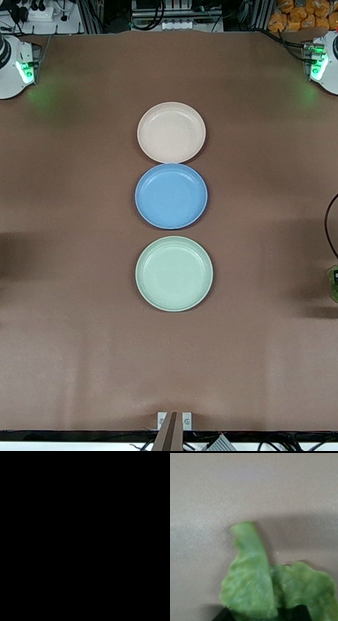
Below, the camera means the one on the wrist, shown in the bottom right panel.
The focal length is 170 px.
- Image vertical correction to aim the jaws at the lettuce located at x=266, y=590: Up.
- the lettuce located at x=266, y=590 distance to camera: 13cm.
